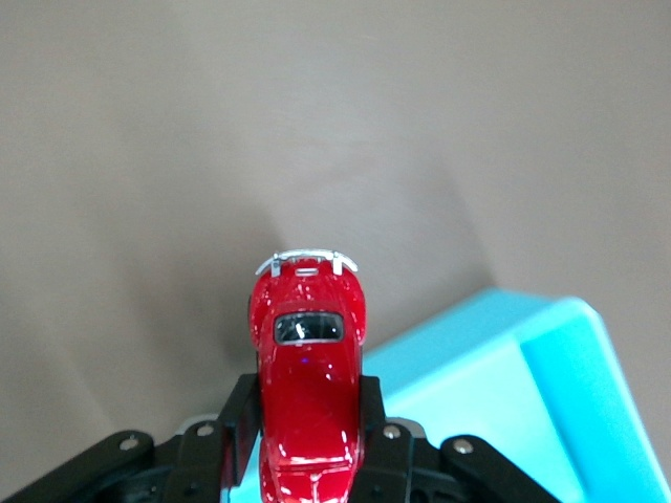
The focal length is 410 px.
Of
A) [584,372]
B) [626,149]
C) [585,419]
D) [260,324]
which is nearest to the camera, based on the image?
[260,324]

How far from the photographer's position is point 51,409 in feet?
1.016

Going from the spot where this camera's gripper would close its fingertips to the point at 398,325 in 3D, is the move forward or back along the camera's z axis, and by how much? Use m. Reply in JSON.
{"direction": "forward", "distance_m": 0.170}

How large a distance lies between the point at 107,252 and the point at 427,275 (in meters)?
0.248

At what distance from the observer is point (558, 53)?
325 mm

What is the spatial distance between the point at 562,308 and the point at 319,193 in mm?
185

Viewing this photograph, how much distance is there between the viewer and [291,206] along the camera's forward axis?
31.4 centimetres

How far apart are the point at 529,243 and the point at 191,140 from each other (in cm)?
28.3

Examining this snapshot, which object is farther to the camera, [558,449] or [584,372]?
[558,449]

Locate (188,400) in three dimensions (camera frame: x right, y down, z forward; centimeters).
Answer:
(-11.9, 11.7, 32.1)

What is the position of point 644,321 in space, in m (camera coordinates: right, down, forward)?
(0.273, 0.061, 0.358)

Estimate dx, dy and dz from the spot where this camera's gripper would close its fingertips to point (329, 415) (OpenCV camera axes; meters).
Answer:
(0.008, -0.007, -0.032)

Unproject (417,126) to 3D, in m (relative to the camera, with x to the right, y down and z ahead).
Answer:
(0.063, -0.100, 0.318)

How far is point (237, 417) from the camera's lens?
0.419ft

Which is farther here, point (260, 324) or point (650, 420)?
point (650, 420)

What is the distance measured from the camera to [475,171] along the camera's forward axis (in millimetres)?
327

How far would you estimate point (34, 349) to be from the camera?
0.304 meters

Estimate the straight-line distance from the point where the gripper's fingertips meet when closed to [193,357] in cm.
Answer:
18.6

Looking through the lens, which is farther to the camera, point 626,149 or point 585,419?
point 626,149

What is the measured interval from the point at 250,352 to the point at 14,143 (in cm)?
22.9

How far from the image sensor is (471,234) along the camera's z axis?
0.332 meters

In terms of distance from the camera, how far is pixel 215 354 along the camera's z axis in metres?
0.319

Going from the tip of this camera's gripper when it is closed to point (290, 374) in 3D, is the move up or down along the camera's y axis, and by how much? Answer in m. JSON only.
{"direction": "up", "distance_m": 0.020}

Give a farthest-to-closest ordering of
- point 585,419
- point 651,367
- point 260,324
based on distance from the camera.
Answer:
1. point 651,367
2. point 585,419
3. point 260,324

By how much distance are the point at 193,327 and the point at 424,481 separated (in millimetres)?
250

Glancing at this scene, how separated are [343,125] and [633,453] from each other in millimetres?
309

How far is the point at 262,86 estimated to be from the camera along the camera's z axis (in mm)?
302
